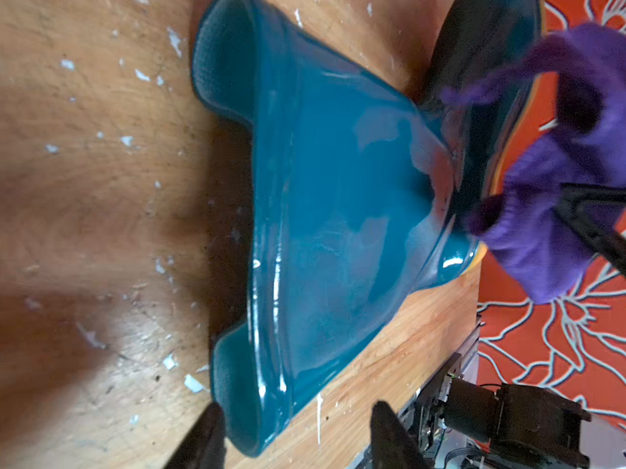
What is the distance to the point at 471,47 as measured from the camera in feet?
0.83

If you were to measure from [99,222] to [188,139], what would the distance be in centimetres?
4.2

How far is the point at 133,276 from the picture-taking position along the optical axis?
0.10 metres

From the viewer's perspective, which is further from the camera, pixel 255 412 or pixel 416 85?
pixel 416 85

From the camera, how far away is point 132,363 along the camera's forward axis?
10.7 cm

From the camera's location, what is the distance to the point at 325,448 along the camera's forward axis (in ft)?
0.72

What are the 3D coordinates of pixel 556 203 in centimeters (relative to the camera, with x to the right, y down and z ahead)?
(13.9, -1.7, 19.2)

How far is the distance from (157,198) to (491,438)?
0.47 metres

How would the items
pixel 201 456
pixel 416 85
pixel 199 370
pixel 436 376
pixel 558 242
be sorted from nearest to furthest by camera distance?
pixel 201 456 → pixel 199 370 → pixel 558 242 → pixel 416 85 → pixel 436 376

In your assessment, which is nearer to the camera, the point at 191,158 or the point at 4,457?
the point at 4,457

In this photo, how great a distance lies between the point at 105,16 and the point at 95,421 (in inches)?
4.63

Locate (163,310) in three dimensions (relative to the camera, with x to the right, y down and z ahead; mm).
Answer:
(-55, 26, 114)

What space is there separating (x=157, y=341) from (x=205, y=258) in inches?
1.33

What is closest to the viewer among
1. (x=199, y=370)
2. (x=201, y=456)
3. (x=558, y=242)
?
(x=201, y=456)

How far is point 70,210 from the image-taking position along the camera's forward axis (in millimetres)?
88

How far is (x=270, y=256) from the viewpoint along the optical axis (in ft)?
0.36

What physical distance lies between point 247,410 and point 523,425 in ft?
1.29

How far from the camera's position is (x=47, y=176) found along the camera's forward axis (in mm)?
83

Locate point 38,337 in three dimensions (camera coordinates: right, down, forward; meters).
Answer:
(-0.077, 0.027, 0.084)

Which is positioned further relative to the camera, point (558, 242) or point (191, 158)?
point (558, 242)

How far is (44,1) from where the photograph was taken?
8.0 centimetres

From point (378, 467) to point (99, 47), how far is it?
13.7 centimetres

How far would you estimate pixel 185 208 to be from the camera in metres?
0.12
